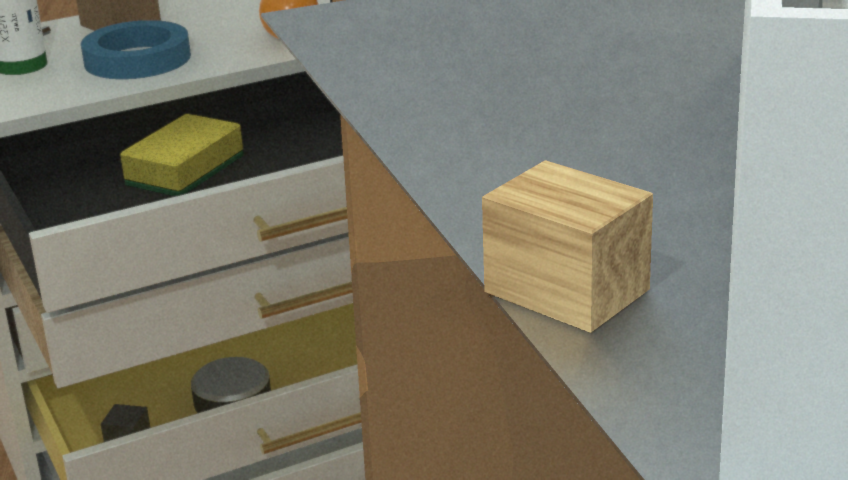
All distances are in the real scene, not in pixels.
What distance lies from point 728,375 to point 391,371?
0.106m

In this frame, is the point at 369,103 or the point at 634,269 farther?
the point at 369,103

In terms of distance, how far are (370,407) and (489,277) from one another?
0.066 meters

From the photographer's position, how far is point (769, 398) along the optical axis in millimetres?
333

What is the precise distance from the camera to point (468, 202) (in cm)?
48.9

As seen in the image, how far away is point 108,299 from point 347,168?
778 mm

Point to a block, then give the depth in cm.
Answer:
(567,244), 40.3 cm

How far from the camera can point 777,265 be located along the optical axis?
1.038 ft

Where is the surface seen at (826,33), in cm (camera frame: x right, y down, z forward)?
(8.2, -4.2, 29.0)

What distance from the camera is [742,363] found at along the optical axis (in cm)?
33.0

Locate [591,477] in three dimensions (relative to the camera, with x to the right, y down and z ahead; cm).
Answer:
(4.2, 6.0, 35.5)

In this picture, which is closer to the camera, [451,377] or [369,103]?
[451,377]

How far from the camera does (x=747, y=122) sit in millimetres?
302

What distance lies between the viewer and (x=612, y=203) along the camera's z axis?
41.0 centimetres

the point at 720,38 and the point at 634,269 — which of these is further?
the point at 720,38

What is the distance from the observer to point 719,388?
0.383 m

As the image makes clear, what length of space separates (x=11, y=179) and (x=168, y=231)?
0.941 ft

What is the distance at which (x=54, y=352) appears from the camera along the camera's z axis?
124.7 centimetres
